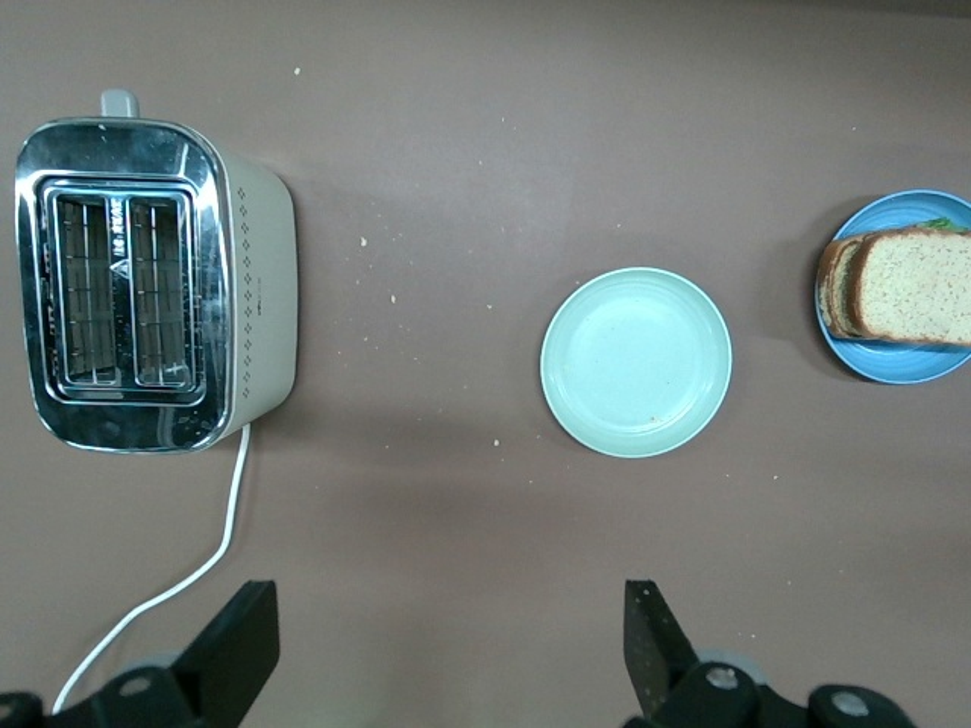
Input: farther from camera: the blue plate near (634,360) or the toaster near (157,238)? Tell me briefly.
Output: The blue plate is deeper.
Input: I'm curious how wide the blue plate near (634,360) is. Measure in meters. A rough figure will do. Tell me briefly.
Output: Approximately 0.20 m.
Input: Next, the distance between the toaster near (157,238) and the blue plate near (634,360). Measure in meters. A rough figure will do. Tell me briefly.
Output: Close to 0.45 m.
